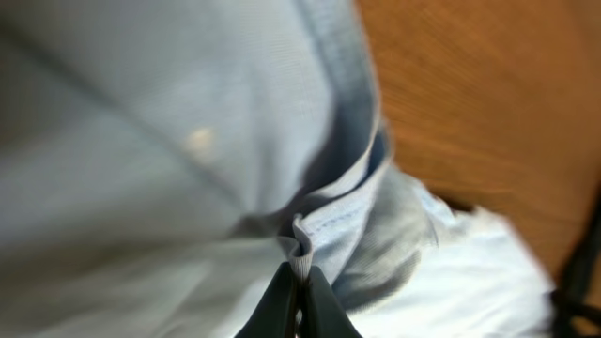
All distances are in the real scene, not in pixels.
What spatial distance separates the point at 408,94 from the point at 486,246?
0.162 metres

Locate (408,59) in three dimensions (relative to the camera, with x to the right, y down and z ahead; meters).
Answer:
(0.047, -0.049, 0.135)

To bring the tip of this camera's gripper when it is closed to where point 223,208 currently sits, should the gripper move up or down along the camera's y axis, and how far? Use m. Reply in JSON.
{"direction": "up", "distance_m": 0.021}

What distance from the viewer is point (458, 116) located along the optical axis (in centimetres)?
17.2

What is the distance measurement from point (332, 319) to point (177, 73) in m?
0.073

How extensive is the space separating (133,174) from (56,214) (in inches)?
0.79

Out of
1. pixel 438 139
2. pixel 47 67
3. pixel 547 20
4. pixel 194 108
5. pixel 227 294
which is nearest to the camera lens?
pixel 47 67

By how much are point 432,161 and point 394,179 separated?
0.035 m

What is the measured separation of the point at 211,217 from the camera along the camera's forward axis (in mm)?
101

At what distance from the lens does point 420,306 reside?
20.1cm

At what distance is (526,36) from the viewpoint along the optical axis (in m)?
0.198

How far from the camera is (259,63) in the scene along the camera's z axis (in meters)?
0.098

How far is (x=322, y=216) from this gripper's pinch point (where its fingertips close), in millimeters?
34

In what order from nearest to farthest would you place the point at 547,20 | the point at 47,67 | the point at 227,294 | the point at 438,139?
the point at 47,67 < the point at 227,294 < the point at 438,139 < the point at 547,20

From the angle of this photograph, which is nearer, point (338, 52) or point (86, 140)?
point (86, 140)

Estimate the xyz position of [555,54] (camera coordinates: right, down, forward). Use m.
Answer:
(0.198, -0.090, 0.236)

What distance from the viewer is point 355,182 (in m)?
0.132

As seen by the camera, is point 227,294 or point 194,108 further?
point 227,294

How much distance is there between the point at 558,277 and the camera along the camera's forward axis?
45.9 centimetres

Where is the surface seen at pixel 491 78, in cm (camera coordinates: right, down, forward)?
(11.6, -5.6, 18.4)

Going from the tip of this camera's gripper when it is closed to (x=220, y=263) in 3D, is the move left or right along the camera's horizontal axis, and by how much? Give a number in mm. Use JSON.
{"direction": "left", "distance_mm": 28}

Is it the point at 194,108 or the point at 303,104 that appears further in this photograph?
the point at 303,104

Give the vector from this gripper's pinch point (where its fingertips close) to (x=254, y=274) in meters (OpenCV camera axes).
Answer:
(-0.017, 0.006, 0.020)

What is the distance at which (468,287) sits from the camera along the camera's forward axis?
237 mm

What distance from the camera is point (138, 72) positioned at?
0.078m

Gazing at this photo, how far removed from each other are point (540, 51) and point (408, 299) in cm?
19.9

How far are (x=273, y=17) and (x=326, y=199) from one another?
2.75 inches
